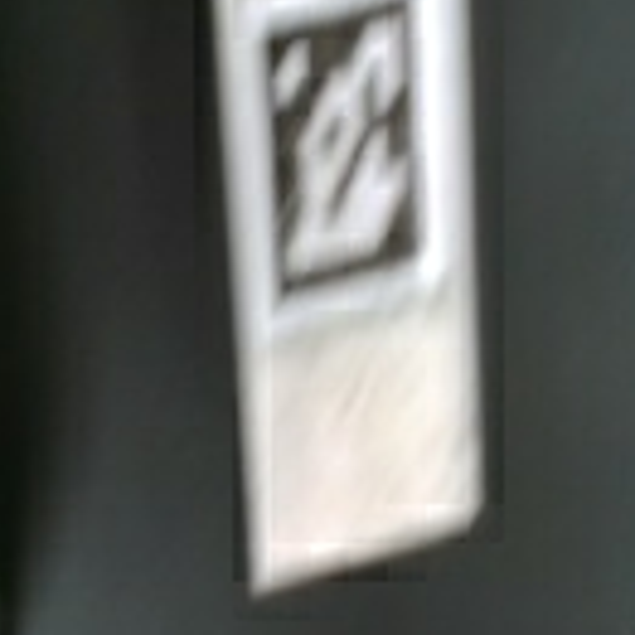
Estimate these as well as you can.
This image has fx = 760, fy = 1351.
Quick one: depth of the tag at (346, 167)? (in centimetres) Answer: about 10.0 cm
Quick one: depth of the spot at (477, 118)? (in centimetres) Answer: about 13.2 cm
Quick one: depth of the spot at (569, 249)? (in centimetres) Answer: about 13.8 cm
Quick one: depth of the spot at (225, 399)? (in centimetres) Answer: about 13.3 cm
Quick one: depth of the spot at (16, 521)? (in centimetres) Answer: about 13.1 cm
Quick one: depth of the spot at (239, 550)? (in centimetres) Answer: about 13.7 cm
